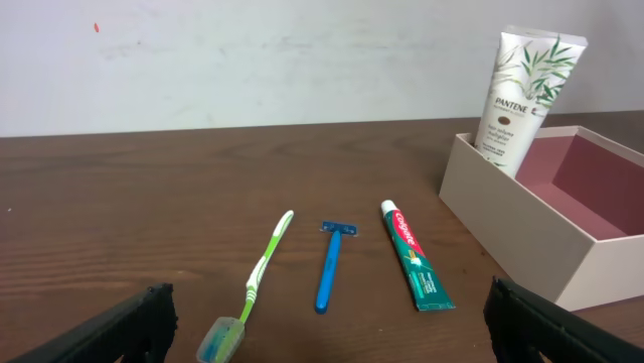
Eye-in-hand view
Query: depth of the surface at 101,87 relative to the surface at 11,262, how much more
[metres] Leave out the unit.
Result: 0.203
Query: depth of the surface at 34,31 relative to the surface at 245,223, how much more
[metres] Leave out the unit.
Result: 0.086
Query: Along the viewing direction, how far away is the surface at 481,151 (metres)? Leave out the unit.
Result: 0.355
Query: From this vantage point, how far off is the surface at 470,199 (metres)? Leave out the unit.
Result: 0.372
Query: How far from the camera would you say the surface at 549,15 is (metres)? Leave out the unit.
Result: 0.602
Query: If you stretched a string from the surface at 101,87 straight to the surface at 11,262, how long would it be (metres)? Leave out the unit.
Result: 0.312
